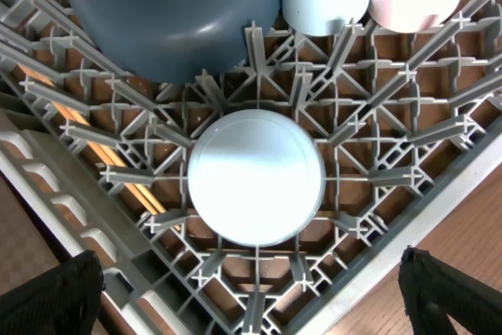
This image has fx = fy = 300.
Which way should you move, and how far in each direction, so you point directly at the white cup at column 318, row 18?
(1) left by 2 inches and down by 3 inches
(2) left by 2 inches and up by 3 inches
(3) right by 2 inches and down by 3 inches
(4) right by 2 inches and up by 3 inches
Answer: 4
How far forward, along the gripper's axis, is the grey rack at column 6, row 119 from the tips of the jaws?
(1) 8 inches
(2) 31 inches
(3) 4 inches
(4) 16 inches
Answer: 1
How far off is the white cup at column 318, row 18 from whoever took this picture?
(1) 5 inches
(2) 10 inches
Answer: 2
